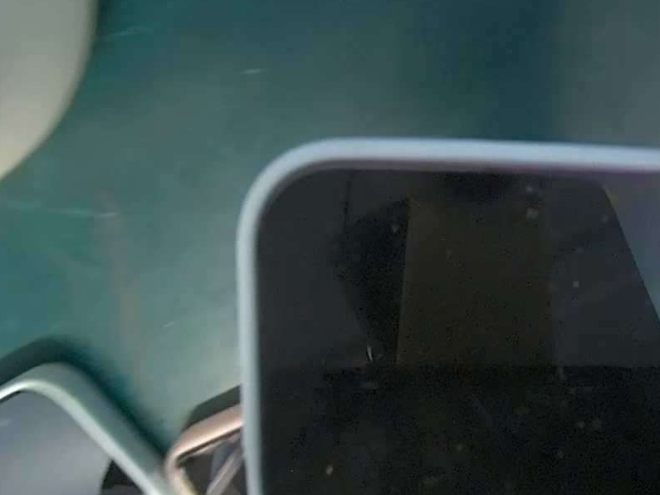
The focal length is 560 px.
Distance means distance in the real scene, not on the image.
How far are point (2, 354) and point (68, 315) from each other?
0.102 ft

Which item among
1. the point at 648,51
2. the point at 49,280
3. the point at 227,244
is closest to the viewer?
the point at 648,51

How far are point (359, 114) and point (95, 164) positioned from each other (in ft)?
0.265

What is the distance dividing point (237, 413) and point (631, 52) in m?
0.156

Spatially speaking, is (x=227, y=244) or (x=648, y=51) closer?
(x=648, y=51)

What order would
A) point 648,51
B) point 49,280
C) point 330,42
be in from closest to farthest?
point 648,51 → point 330,42 → point 49,280

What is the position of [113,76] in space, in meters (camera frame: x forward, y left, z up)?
(0.175, 0.055, 0.042)

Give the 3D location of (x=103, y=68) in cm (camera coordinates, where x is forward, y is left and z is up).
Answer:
(17.5, 5.7, 4.4)

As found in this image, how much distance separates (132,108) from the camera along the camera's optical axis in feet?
0.582

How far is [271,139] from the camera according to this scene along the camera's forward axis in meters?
0.168

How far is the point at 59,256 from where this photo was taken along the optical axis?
0.202 meters

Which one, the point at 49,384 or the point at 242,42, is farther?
the point at 49,384

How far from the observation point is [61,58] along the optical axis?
150 mm

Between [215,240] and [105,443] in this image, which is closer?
[215,240]

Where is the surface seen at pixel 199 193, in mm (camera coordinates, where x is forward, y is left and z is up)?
(181, 35, 14)

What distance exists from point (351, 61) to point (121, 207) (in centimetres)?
8.3

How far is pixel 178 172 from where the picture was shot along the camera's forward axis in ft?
0.592

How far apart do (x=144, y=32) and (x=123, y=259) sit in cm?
6.4

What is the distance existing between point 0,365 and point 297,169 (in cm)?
18.3

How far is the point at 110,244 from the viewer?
0.195m

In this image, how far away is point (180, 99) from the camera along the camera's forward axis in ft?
0.564

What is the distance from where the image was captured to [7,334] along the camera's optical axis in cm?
21.8

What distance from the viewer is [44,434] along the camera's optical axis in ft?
0.718
